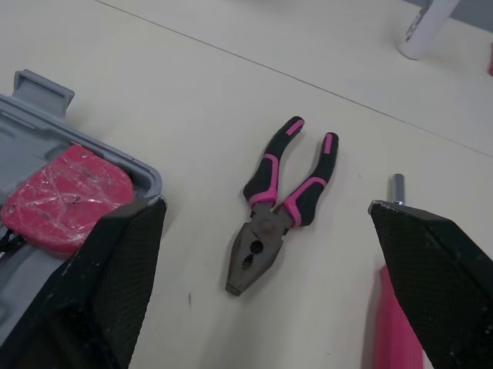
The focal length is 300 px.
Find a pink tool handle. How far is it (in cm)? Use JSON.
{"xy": [389, 355], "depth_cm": 14.5}
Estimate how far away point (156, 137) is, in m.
0.222
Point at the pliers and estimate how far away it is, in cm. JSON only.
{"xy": [257, 244], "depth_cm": 17.5}
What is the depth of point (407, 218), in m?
0.079
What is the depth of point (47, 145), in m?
0.190
